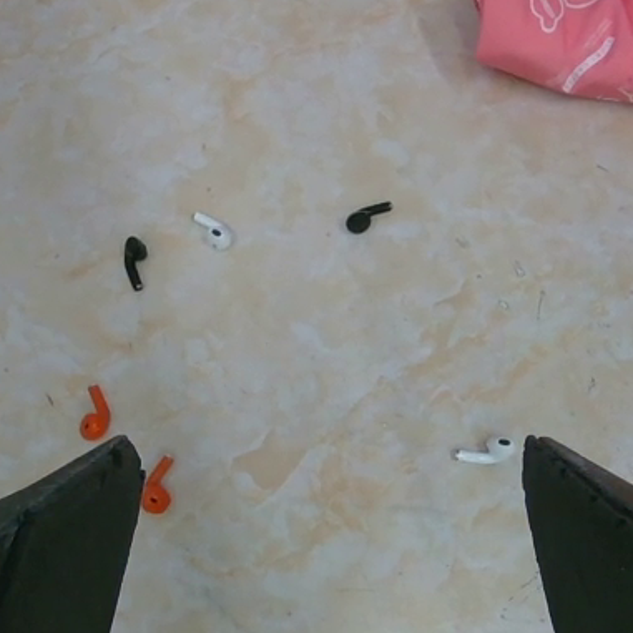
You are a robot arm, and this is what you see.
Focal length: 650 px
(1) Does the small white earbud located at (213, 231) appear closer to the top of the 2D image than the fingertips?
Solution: yes
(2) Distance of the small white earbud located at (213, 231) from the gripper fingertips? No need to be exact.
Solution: roughly 281 mm
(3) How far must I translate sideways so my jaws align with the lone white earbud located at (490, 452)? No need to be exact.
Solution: right 88 mm
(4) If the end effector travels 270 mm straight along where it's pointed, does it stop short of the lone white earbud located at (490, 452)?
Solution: no
